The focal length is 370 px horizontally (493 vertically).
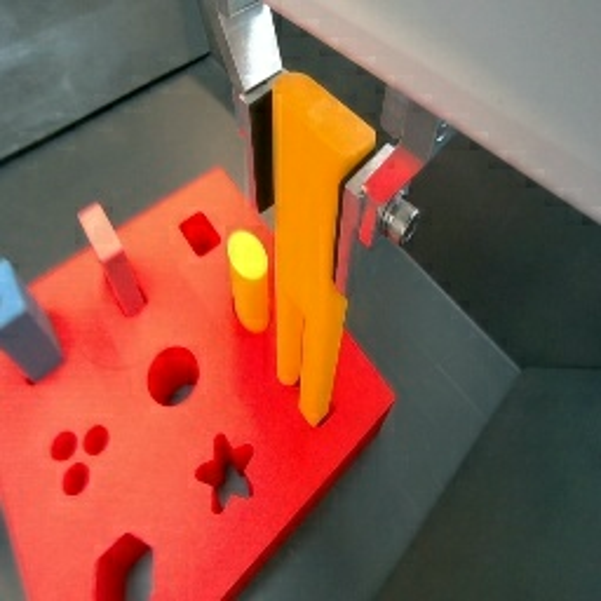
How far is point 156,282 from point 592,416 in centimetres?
33.1

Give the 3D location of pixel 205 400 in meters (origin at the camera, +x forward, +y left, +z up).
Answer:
(0.253, 0.061, -0.052)

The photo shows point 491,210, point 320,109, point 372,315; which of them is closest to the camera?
point 320,109

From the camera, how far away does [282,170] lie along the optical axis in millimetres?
137

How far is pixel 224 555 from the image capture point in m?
0.213

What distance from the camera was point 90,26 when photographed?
446 millimetres

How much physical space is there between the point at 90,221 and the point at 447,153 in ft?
0.944

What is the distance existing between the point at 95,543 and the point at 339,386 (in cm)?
16.8

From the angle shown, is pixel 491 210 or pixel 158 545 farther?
pixel 491 210

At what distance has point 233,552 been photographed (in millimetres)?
214

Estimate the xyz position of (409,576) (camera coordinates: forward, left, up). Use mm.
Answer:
(244, -78, -139)

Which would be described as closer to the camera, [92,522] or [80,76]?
[92,522]

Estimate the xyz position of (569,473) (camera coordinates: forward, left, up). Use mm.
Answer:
(236, -180, -84)

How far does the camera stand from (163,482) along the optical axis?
229 millimetres

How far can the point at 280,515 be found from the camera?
224 millimetres

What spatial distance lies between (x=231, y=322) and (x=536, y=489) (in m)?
0.227

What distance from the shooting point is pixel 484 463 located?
27.7 centimetres

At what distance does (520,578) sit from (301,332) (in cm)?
16.3

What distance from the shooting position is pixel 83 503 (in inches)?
8.71

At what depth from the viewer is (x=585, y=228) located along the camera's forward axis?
0.845 feet

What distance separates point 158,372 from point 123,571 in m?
0.101

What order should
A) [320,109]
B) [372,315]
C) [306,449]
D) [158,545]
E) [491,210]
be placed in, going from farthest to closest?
[372,315], [491,210], [306,449], [158,545], [320,109]

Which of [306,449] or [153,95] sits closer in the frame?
[306,449]
